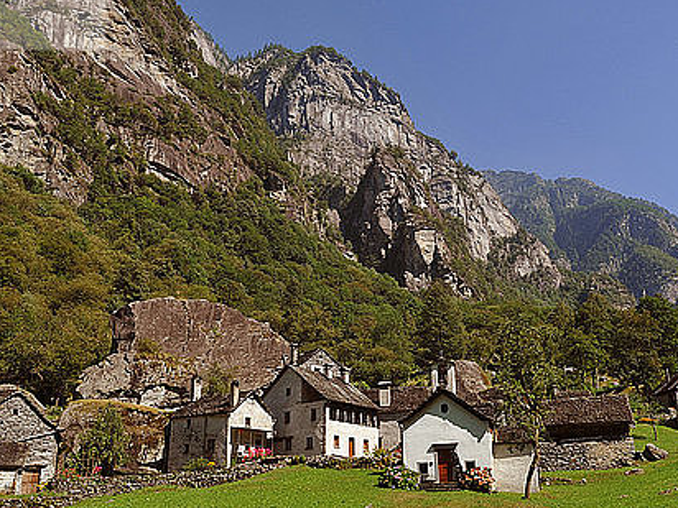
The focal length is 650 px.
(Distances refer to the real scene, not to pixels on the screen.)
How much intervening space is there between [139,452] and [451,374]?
91.3 feet

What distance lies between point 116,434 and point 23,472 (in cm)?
676

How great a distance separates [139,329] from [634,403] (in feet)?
190

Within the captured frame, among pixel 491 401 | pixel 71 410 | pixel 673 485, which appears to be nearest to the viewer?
pixel 673 485

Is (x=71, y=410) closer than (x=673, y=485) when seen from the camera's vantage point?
No

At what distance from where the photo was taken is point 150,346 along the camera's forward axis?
7409 cm

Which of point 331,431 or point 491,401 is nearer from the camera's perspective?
point 331,431

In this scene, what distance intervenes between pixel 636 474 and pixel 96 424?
1510 inches

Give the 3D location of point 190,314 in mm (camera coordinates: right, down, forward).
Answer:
(-18051, 7427, 79794)

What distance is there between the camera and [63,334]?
71.3 m

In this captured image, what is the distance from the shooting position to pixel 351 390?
61342mm

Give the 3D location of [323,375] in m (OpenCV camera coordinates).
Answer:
(-1.47, 11.63, 62.34)

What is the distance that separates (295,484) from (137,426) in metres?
22.6

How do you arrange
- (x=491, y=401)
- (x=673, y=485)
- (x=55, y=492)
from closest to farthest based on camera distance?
(x=673, y=485) < (x=55, y=492) < (x=491, y=401)

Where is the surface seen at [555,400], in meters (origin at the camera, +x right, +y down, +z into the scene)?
(16.06, 10.88, 48.14)

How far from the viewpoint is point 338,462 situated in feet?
149

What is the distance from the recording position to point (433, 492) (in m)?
35.8

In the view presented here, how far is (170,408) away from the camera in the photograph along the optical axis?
66988mm

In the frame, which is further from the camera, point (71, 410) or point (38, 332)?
point (38, 332)

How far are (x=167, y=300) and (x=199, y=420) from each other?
1109 inches

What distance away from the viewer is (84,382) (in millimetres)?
67241

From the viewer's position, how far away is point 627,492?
107ft

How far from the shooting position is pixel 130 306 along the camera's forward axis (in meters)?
78.3
